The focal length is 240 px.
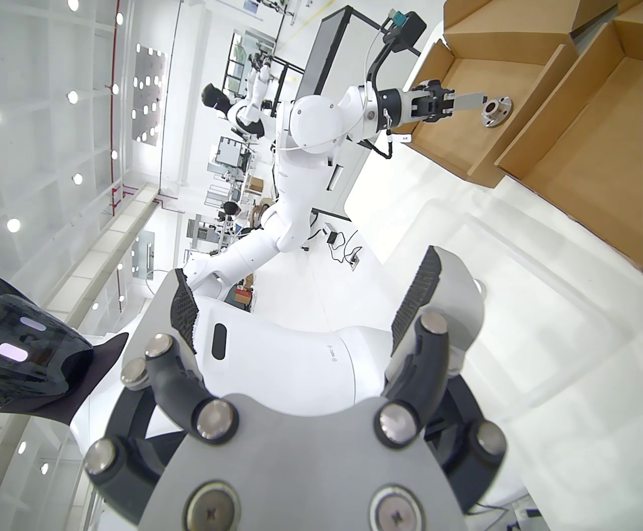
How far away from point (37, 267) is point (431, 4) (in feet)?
18.35

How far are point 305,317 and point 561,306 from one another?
8.856ft

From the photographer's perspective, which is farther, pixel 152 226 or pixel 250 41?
pixel 152 226

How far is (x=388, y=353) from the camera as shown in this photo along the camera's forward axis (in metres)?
0.51

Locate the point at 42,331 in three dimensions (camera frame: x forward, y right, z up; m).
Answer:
(0.345, -0.399, -0.110)

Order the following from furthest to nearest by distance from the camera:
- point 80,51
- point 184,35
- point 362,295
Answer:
1. point 184,35
2. point 80,51
3. point 362,295

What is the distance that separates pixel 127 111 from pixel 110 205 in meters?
1.81

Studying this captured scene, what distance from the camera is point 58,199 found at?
11.345 ft

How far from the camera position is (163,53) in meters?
3.68

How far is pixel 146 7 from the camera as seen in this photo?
328.5 cm

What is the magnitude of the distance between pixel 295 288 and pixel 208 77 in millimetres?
3811

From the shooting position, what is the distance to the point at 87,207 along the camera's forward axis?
401.4cm

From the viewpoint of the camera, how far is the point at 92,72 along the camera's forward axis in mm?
3272

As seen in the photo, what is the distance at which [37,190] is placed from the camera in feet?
9.84

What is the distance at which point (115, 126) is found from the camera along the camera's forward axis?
407.3 centimetres

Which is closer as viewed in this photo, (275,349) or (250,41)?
(275,349)

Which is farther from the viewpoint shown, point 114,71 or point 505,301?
point 114,71

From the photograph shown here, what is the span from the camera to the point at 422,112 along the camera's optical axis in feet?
1.13

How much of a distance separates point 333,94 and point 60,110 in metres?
4.25

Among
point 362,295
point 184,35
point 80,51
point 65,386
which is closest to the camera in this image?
point 65,386

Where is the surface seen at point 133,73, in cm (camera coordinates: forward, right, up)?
(378.6, -287.2, 308.7)

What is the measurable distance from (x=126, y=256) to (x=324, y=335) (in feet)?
19.20

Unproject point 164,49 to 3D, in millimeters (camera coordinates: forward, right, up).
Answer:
(3649, -2275, 3372)
